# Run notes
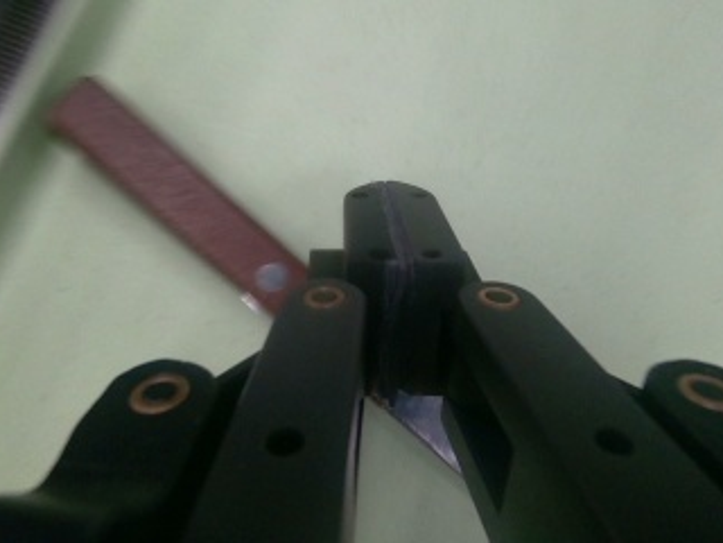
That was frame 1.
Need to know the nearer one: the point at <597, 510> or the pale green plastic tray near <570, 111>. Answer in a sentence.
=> Of the pale green plastic tray near <570, 111> and the point at <597, 510>, the one nearer the lens is the point at <597, 510>.
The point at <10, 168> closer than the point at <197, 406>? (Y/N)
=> N
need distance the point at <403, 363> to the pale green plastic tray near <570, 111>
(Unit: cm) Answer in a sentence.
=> Measured in 3D, the distance from the point at <403, 363> to the pale green plastic tray near <570, 111> is 8.0 cm.
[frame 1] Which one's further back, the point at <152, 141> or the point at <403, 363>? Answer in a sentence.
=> Comparing the point at <403, 363> and the point at <152, 141>, the more distant object is the point at <152, 141>.
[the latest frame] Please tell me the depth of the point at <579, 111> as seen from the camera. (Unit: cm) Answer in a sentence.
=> The point at <579, 111> sits 12.5 cm from the camera.
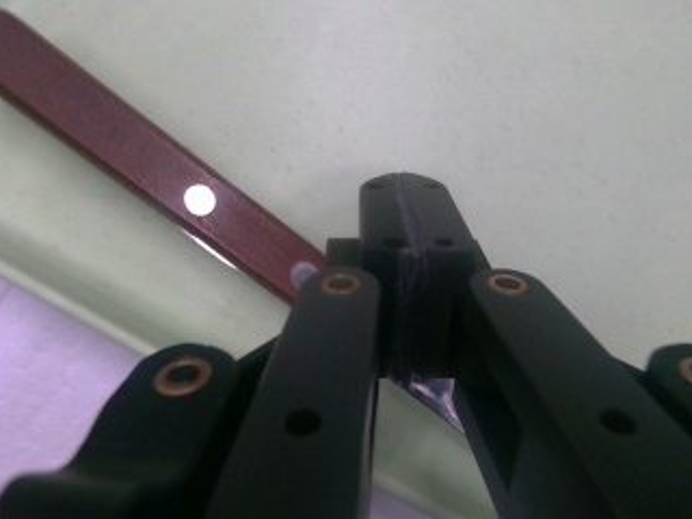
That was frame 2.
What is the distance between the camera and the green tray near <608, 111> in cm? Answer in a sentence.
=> The green tray near <608, 111> sits 11.5 cm from the camera.
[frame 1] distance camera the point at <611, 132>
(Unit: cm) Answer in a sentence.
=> The point at <611, 132> has a depth from the camera of 12.5 cm.
